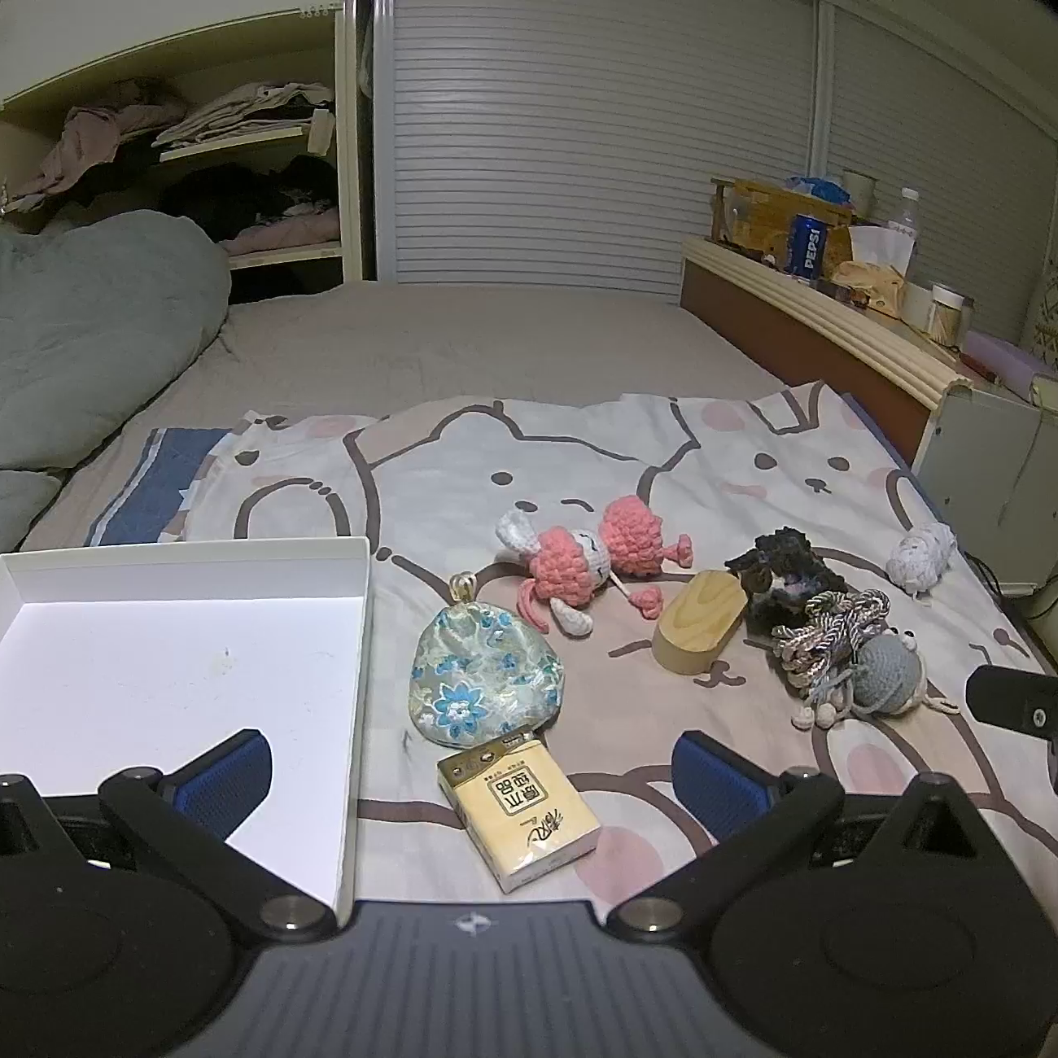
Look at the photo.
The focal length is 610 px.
the gold packet width, estimated - 5.5 centimetres
the white shallow box at column 76, row 666 to the gold packet at column 515, row 802 straight line - 31.4 centimetres
the gold packet distance from viewpoint - 28.0 centimetres
the white shallow box distance from viewpoint - 36.1 centimetres
